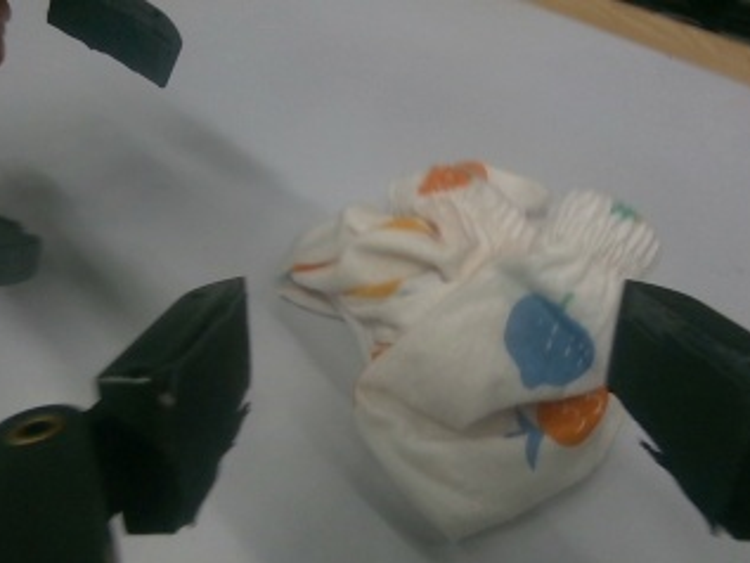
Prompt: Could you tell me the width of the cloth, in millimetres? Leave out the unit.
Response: 100

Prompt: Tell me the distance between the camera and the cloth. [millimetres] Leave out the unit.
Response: 155

